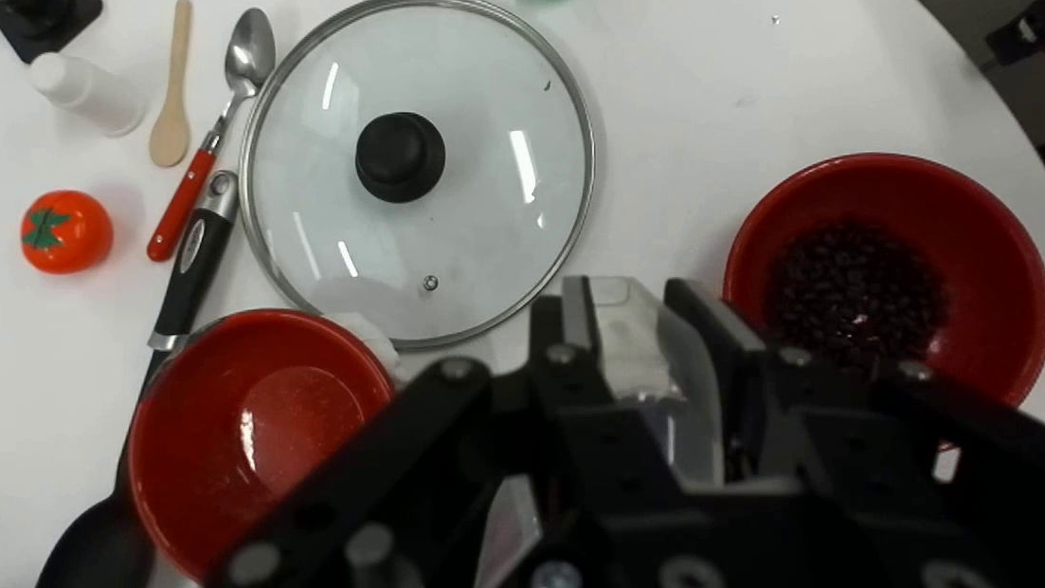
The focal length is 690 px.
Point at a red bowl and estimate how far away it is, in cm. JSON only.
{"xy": [267, 392], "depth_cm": 45.9}
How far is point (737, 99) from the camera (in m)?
0.458
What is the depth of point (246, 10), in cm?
49.2
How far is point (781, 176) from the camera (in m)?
0.447
